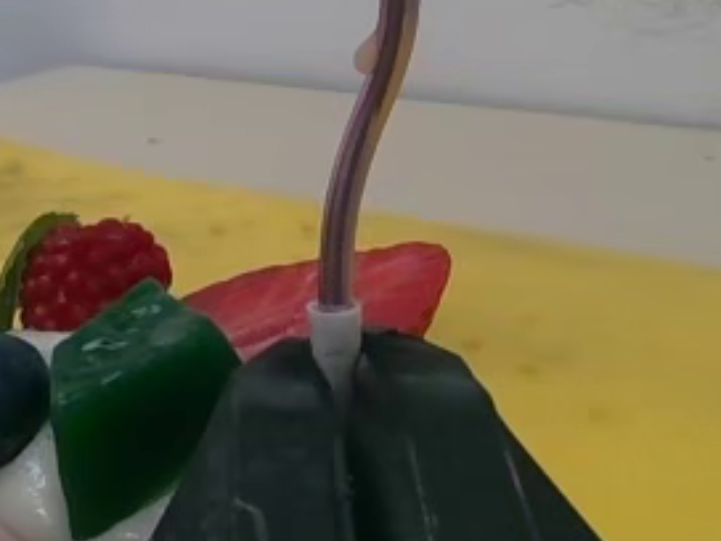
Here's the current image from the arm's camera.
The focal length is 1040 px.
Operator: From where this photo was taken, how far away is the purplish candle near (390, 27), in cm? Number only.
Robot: 8.8
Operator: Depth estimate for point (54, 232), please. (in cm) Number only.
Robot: 13.1
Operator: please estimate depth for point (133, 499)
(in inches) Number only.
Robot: 4.2
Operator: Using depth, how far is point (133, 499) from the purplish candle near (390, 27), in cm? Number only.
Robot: 5.5
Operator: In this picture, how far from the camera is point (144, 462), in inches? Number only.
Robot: 4.2
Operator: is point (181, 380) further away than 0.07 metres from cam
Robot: yes
